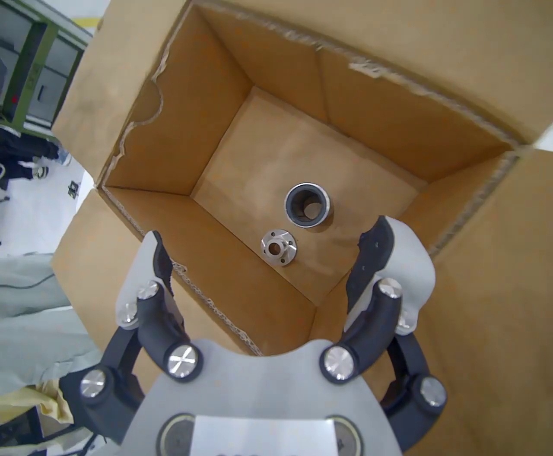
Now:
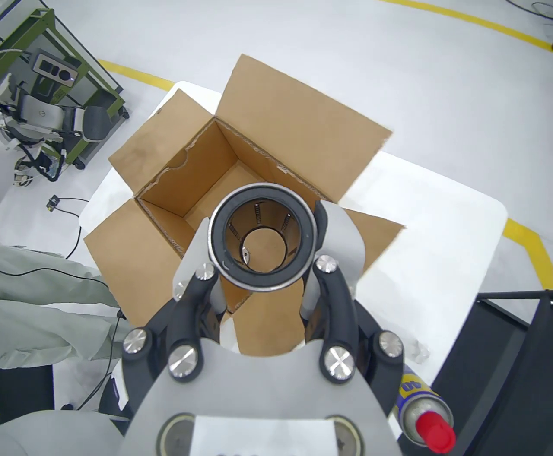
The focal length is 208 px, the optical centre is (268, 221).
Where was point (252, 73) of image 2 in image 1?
out of view
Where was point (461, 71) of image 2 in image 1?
out of view
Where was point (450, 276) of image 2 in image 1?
out of view
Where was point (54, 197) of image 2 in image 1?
[72, 183]
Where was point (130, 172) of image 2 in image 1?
[81, 146]
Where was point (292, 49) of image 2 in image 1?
out of view
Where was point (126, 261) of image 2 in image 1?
[107, 295]
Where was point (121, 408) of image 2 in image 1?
hidden
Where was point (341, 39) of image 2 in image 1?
out of view
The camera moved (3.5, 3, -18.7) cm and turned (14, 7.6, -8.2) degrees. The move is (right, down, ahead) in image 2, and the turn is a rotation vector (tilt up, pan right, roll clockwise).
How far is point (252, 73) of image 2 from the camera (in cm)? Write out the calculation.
Match in image 1: out of view, so can't triangulate
Depth by eye: about 34.5 cm
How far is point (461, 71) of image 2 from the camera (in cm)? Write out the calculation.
Match in image 1: out of view, so can't triangulate
Depth by eye: about 117.0 cm
